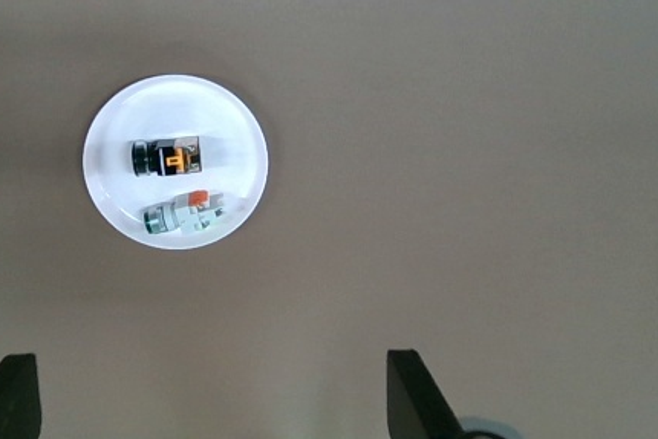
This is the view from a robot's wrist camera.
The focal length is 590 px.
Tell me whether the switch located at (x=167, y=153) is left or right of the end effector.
left
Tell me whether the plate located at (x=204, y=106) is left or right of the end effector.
left
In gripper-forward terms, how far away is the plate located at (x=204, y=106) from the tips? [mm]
approx. 437 millimetres
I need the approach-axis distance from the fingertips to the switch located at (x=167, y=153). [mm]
approx. 414 millimetres
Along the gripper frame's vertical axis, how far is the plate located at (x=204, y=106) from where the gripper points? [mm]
51 millimetres up
